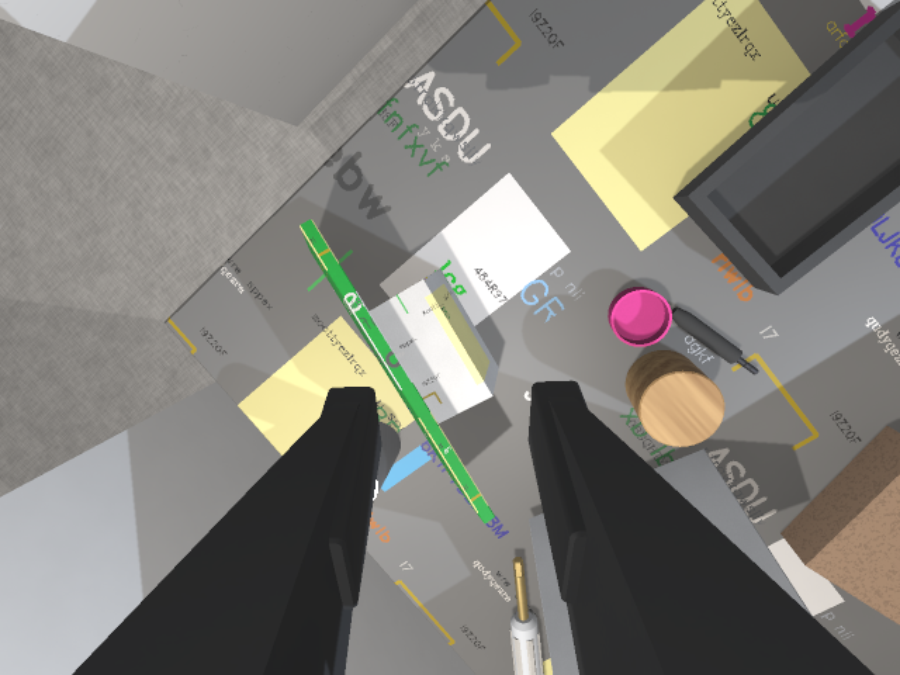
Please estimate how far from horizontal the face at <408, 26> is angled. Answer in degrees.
0°
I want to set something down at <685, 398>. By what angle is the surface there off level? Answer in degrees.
0°
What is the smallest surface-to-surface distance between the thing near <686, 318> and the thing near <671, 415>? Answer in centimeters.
1.1 centimetres
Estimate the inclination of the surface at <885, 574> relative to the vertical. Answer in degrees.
90°
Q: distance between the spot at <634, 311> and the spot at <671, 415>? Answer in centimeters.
5.9 centimetres
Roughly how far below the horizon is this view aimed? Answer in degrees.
74°
